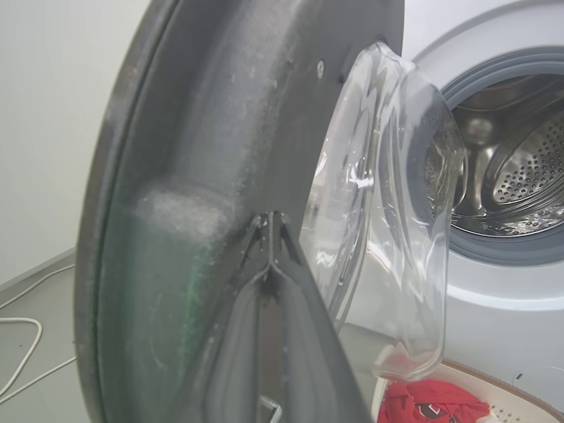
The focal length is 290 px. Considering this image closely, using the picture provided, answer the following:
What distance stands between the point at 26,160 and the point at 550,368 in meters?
1.217

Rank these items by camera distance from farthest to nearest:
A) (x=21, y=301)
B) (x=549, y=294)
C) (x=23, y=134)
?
(x=21, y=301), (x=23, y=134), (x=549, y=294)

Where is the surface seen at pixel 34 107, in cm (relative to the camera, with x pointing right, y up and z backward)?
(-57.6, 24.3, -63.8)

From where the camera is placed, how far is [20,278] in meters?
0.806

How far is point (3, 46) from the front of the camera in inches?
22.27

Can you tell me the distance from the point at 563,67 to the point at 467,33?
0.432 feet

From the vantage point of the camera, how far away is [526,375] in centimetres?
55.7

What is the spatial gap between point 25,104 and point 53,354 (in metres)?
0.585

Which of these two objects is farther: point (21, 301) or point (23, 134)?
point (21, 301)

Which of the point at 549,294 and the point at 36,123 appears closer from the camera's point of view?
the point at 549,294

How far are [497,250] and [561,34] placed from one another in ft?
1.096

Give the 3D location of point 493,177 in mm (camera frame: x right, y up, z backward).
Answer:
(580, 94, -789)

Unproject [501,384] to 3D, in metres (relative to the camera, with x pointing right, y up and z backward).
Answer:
(0.370, -0.292, -0.483)

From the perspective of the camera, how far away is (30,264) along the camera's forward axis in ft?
2.621

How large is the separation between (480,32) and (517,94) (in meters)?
0.410

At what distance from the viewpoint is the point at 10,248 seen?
753mm

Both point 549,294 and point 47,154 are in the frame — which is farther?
point 47,154

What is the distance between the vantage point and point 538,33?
14.31 inches

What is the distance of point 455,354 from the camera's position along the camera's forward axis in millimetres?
604

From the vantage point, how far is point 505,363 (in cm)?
56.5

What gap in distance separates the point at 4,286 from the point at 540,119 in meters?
1.504

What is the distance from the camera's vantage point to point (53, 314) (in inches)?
29.63

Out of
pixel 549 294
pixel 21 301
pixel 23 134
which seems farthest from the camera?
pixel 21 301
